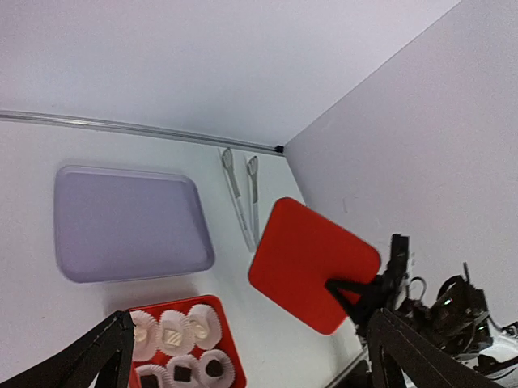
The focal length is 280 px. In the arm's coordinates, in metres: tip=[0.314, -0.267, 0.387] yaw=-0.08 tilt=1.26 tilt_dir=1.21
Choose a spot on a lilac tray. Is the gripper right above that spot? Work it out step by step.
Lilac tray: pixel (128, 225)
Going straight down, the gripper lands at: (89, 352)
Offset right in the image ≈ 0.014 m
Offset up in the image ≈ 0.237 m
Image right, in the arm's axes = (cos(yaw), sin(yaw)) = (cos(-0.08), sin(-0.08)) = (0.997, -0.080)
Image up, in the arm's axes = (-sin(yaw), cos(yaw)) = (0.080, 0.997)
Move = offset right × image right + offset up × image up = 0.014 × (0.997, -0.080) + 0.237 × (0.080, 0.997) = (0.033, 0.235) m
Target = tip + move = (0.314, -0.267) + (0.033, 0.235) = (0.347, -0.032) m
Length of the move = √(0.033² + 0.235²) = 0.237 m
Lined up (within 0.02 m)? 0.237 ≥ 0.02, so no
